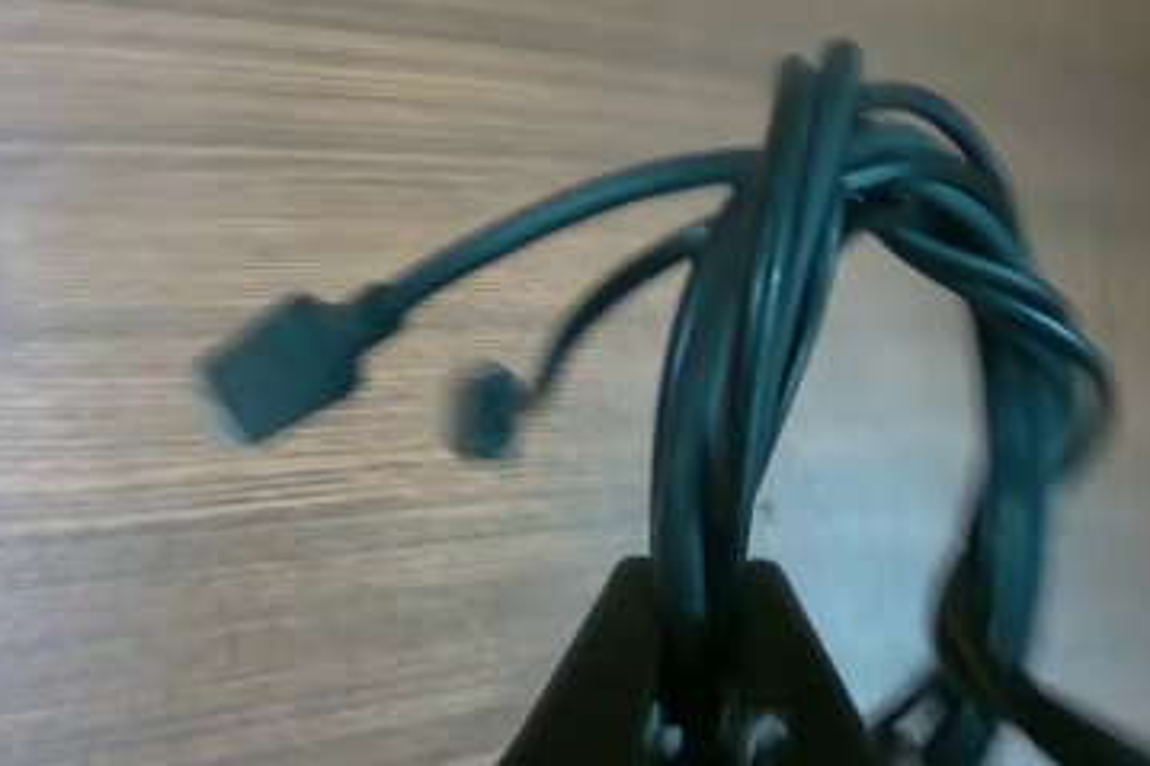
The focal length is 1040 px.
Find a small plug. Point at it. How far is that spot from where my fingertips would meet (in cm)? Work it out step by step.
Where the fingertips would meet: pixel (696, 611), depth ≈ 9.5 cm
Small plug: pixel (488, 405), depth ≈ 33.8 cm
Forward = object depth - fingertip depth = 33.8 - 9.5 = 24.3 cm
Right of the fingertips ≈ -7.0 cm
Down from the fingertips ≈ 1.9 cm
Total distance = sqrt(forward^2 + right^2 + down^2) = sqrt(24.3^2 + (-7.0)^2 + 1.9^2) = 25.4 cm
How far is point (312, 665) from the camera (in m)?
0.299
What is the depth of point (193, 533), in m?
0.292
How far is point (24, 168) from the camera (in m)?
0.292
